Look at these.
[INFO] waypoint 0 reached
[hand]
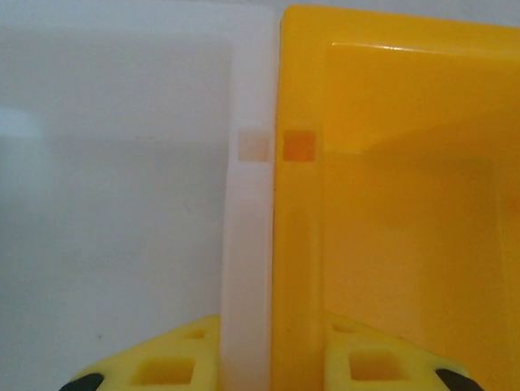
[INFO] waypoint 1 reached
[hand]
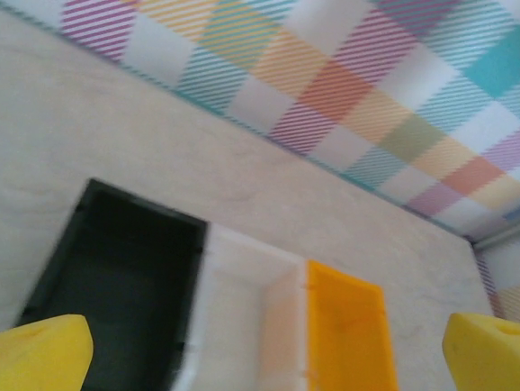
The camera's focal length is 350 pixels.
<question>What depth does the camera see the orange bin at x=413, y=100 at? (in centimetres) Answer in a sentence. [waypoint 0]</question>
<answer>The orange bin at x=413, y=100 sits 11.6 cm from the camera.</answer>
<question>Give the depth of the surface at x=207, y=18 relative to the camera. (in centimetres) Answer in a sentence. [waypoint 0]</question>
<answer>The camera's distance to the surface at x=207, y=18 comes out to 9.1 cm.</answer>
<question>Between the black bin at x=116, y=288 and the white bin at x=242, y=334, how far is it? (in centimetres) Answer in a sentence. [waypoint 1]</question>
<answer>The distance separating the white bin at x=242, y=334 and the black bin at x=116, y=288 is roughly 14.6 cm.</answer>
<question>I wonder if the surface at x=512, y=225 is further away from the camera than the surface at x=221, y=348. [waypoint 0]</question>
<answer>yes</answer>
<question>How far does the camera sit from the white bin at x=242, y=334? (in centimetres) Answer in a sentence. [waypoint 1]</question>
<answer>The estimated depth of the white bin at x=242, y=334 from the camera is 39.7 cm.</answer>
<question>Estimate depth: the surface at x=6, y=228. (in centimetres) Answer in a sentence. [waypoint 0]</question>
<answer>The scene depth at the surface at x=6, y=228 is 14.4 cm.</answer>
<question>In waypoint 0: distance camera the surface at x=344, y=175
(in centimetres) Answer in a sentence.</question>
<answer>The camera sees the surface at x=344, y=175 at a depth of 15.2 cm.</answer>
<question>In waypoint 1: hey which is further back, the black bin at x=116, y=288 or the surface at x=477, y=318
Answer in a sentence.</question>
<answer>Between the surface at x=477, y=318 and the black bin at x=116, y=288, the one that lies farther from the camera is the black bin at x=116, y=288.</answer>
